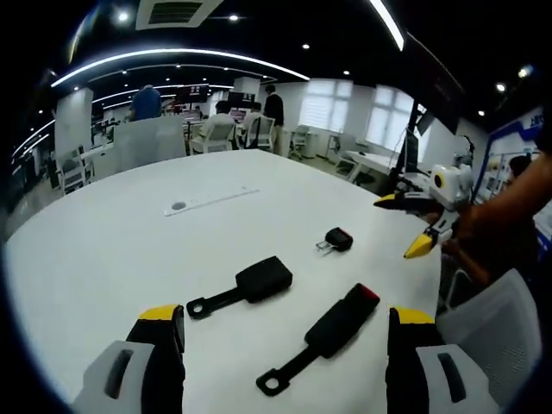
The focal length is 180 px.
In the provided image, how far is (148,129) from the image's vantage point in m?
0.704

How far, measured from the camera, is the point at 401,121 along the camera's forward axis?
2.885 metres

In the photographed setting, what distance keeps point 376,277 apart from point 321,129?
4.711 metres

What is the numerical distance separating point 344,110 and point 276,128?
187.1 cm

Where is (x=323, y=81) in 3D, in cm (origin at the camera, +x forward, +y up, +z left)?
(378.7, 371.6, -101.0)

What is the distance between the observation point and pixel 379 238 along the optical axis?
431 mm

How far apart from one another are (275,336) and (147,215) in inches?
16.30

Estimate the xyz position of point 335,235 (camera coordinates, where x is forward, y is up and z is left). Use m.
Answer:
(0.372, -0.031, -0.106)

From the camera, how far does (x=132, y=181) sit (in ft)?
1.740

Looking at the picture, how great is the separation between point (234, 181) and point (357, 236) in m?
0.439

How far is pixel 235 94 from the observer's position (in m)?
2.843

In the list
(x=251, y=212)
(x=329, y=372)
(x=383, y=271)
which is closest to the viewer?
(x=329, y=372)

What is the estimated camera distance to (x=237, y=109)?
3017 millimetres

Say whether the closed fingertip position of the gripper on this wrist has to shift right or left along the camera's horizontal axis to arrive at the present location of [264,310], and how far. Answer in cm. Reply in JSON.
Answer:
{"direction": "left", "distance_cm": 3.3}

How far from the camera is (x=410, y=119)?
0.665 m

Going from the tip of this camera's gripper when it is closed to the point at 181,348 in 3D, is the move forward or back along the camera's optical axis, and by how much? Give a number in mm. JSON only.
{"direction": "back", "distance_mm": 50}

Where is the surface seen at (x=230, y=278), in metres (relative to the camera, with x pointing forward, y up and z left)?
(0.271, -0.092, 0.086)

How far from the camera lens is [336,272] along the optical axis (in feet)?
1.031

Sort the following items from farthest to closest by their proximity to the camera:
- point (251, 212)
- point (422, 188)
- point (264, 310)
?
point (422, 188)
point (251, 212)
point (264, 310)

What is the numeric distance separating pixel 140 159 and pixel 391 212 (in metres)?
1.213

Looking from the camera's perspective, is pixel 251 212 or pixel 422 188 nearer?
pixel 251 212

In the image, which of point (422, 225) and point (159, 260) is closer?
point (159, 260)

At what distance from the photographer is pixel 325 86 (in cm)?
380.4

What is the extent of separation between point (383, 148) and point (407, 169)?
3271 millimetres

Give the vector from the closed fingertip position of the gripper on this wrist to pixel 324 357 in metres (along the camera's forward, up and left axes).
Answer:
(0.058, -0.109, -0.045)

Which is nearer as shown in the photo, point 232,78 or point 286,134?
point 286,134

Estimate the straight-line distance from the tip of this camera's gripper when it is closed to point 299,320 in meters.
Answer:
0.135
